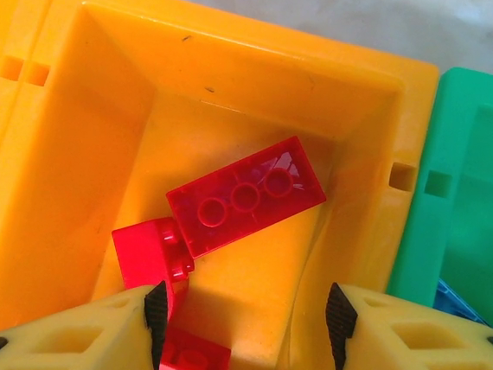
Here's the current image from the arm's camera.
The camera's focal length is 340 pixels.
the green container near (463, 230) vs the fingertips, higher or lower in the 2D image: higher
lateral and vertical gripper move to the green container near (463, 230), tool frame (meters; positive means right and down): 0.107, 0.025
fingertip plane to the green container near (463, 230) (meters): 0.068
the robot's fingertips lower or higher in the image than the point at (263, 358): higher
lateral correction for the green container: right
